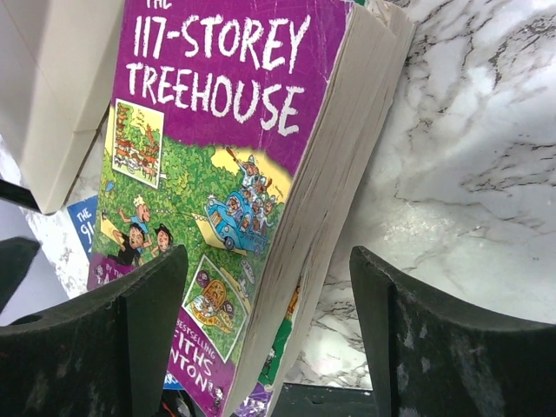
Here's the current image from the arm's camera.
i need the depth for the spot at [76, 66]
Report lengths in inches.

10.8in

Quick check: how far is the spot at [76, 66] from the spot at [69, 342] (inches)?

11.0in

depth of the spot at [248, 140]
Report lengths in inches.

5.2in

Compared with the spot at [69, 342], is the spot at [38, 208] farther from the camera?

yes

